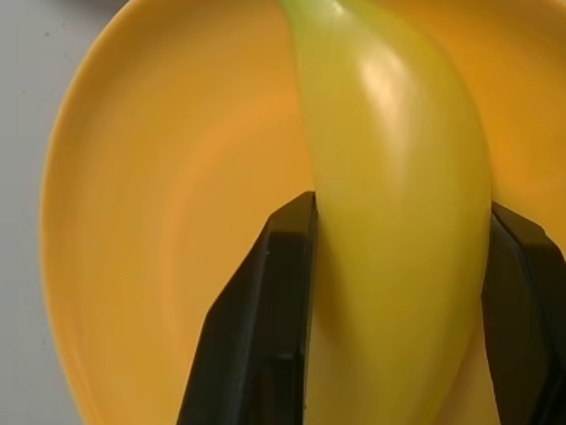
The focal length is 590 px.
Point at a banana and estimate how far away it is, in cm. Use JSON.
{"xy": [395, 154], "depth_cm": 10.4}
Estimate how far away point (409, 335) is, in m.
0.111
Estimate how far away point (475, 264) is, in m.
0.111
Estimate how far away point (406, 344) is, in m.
0.112
